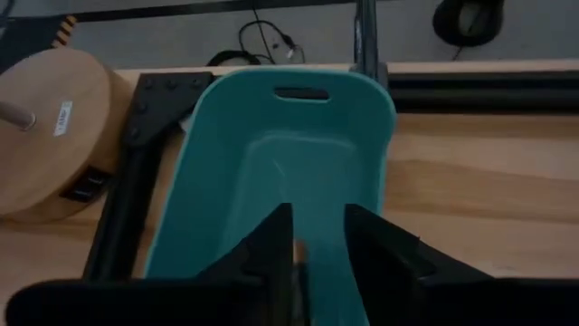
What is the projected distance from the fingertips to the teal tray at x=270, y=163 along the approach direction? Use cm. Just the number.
9.1
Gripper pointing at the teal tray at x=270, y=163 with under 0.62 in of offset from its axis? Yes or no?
No.
